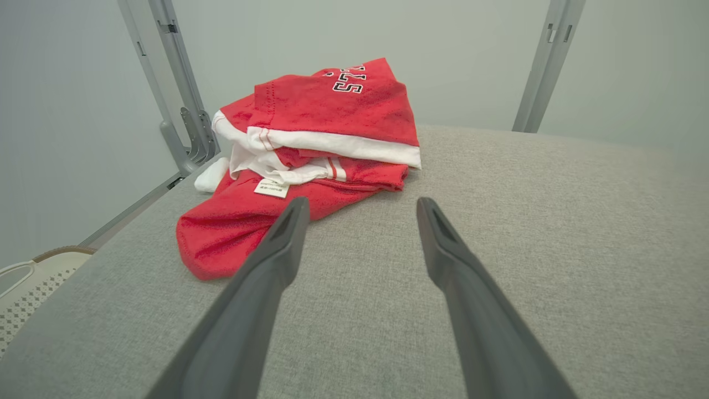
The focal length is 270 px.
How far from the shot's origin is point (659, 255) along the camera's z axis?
0.210 metres

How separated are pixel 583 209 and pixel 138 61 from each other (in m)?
0.976

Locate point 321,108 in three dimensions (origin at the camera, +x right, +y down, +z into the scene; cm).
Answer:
(-3.0, -7.3, 24.0)

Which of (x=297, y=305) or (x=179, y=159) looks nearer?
(x=297, y=305)

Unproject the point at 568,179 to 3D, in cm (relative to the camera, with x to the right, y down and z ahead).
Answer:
(23.7, -1.3, 29.7)

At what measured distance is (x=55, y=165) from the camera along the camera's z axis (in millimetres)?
547

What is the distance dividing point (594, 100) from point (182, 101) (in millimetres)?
1179

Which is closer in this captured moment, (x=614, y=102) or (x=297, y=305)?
(x=297, y=305)

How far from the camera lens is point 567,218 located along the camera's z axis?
0.249 metres

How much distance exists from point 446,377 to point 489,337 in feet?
0.428

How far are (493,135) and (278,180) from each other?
13.38 inches

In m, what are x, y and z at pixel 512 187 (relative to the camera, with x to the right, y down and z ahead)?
(0.168, -0.004, 0.289)

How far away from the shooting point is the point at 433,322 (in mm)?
182

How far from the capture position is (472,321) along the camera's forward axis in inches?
2.46

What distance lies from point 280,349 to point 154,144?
83.3 cm

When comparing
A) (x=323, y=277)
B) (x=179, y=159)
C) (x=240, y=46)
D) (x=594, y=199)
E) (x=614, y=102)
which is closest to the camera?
(x=323, y=277)

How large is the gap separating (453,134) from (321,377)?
0.366 meters

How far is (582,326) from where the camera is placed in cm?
17.3

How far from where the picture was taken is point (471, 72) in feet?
2.171

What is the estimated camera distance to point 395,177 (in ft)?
0.860

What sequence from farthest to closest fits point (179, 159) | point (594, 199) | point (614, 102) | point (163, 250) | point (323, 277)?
point (179, 159) → point (614, 102) → point (594, 199) → point (163, 250) → point (323, 277)

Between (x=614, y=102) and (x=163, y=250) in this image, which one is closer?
(x=163, y=250)

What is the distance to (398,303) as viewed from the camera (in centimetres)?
19.2
